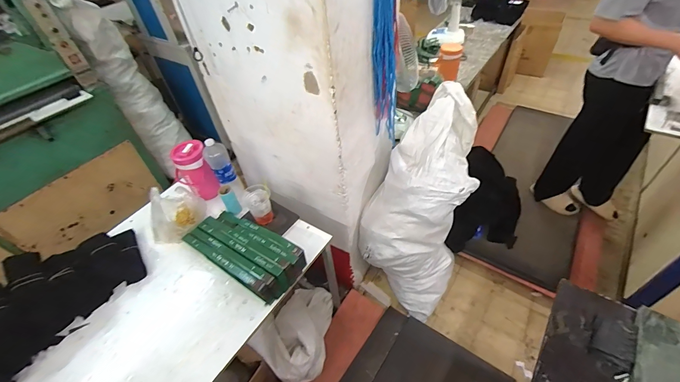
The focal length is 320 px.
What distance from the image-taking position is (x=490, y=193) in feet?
6.125

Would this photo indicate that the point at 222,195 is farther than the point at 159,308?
Yes

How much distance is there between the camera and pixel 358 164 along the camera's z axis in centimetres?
130.9

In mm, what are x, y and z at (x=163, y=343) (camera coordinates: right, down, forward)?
(-568, 492, 1032)

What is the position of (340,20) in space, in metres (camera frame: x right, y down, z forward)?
(0.001, -0.461, 0.863)

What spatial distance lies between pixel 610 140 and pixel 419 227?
3.344ft

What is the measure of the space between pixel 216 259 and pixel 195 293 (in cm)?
14.7

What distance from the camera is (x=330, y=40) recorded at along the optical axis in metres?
0.851

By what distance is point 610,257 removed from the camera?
6.229ft

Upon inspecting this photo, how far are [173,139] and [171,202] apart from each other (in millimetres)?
1249

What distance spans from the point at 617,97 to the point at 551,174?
0.486m

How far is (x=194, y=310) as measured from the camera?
109.7 centimetres

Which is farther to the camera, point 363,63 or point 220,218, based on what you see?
point 220,218

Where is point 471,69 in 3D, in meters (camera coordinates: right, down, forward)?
(0.839, -0.775, 2.043)

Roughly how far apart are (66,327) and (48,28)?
4.373 feet

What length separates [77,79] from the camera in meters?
1.698

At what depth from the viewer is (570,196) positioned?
1940 mm

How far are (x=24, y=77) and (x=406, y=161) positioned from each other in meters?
1.951

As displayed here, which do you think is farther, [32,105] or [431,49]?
[431,49]

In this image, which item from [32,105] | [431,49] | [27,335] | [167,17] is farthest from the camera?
[431,49]

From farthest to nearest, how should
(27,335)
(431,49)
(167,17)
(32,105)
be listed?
(431,49)
(167,17)
(32,105)
(27,335)

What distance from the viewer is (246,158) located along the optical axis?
1.511 m

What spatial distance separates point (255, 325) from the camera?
3.395 feet
